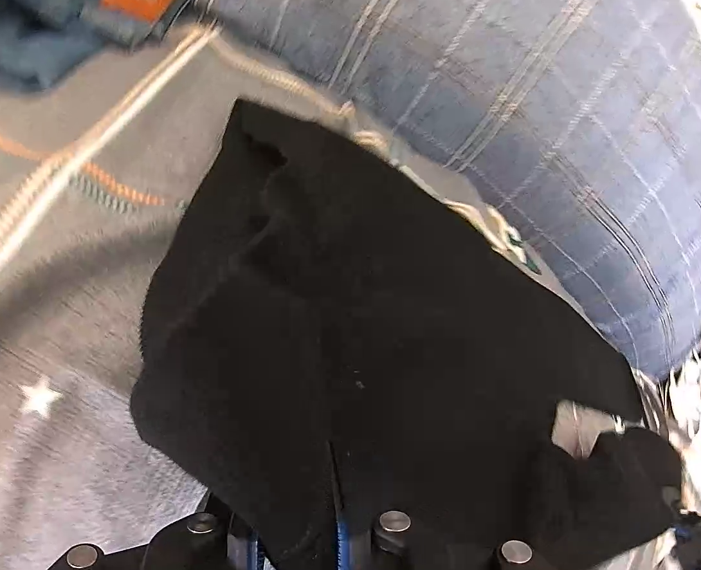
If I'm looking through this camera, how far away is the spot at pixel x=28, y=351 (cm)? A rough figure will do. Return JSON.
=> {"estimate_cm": 12}
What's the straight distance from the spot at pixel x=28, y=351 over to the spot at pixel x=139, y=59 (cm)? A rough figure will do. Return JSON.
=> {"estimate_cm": 26}
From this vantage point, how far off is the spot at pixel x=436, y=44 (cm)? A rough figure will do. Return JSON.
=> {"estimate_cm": 37}
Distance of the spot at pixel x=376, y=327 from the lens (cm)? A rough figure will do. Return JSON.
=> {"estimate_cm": 22}
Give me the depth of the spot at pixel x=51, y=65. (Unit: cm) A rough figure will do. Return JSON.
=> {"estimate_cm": 20}
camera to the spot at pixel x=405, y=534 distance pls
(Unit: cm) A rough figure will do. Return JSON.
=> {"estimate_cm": 7}
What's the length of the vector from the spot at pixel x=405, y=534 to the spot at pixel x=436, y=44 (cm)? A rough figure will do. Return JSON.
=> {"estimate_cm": 44}
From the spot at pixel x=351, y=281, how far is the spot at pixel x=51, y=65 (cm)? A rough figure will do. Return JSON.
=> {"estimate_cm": 27}
